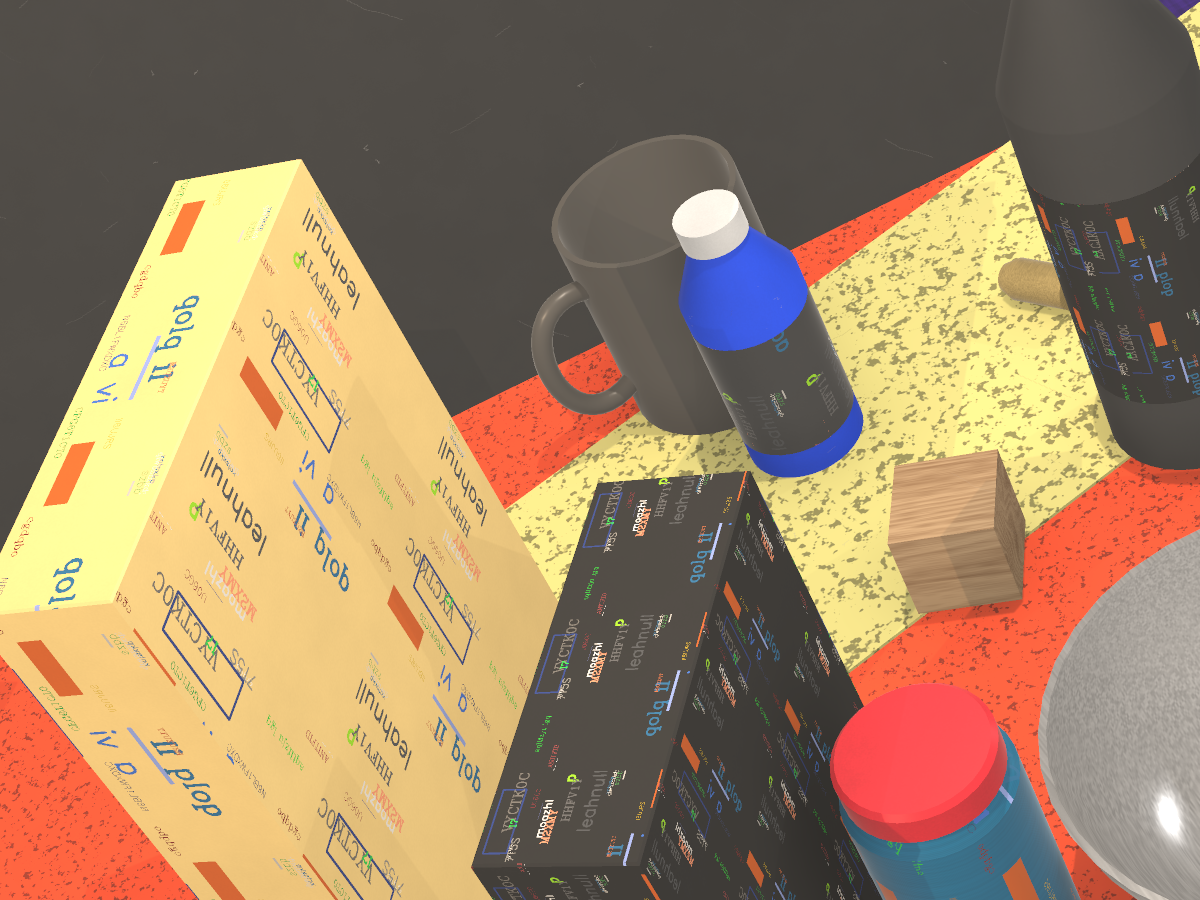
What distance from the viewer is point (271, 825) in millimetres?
860

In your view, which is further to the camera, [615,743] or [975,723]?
[975,723]

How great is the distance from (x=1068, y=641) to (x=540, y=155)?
2.429 feet

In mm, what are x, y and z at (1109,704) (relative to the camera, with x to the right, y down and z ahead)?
(190, 95, 972)

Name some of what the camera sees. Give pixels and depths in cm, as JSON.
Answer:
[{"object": "box", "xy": [678, 716], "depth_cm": 80.8}, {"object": "block", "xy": [957, 532], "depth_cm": 105.0}]

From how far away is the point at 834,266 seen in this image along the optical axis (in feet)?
4.165

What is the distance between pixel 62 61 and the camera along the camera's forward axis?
1.506 metres

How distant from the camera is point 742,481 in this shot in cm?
87.1

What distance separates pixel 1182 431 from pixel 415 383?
1.058 ft

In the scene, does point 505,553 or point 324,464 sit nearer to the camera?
point 324,464

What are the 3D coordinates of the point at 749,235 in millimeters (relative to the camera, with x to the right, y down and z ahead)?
(64, -91, 1110)

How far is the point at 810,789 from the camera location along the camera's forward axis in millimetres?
902

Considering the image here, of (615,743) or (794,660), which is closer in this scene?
(615,743)

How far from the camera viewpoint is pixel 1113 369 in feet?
3.486

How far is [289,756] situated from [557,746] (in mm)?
105

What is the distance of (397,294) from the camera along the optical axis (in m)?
1.661

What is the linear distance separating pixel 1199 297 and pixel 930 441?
169 millimetres

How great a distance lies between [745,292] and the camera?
1107mm
